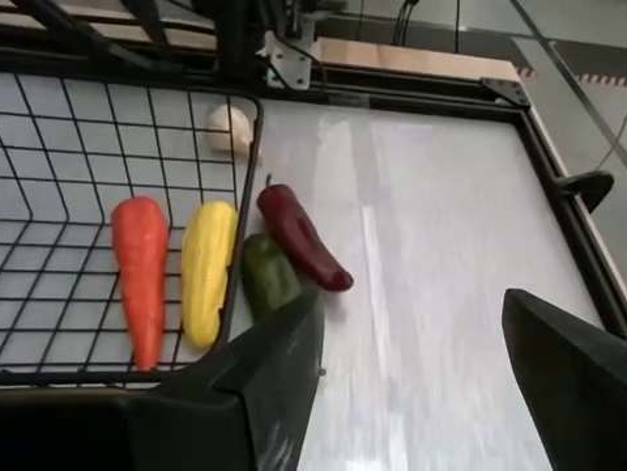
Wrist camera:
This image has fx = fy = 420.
(1) How far off are the gripper fingertips from the maroon chilli at <302, 236>? Reply in plain English.
Solution: Distance from the fingertips to the maroon chilli at <302, 236>: 26.2 cm.
(2) How far away is the orange carrot at <141, 276> from the hand's fingertips? Answer in a sentence.
Solution: The distance from the fingertips to the orange carrot at <141, 276> is 27.5 cm.
(3) How far must I push the gripper forward so the fingertips line up with the green pepper at <267, 276>? Answer in a sentence.
Solution: Along the gripper's pointing direction, the green pepper at <267, 276> lies ahead of the fingertips by 20.8 cm.
(4) Side of the green pepper at <267, 276> with respect to the end effector: left or right? Answer in a sentence.
Solution: To bring the tool in line with the green pepper at <267, 276>, nudge it left.
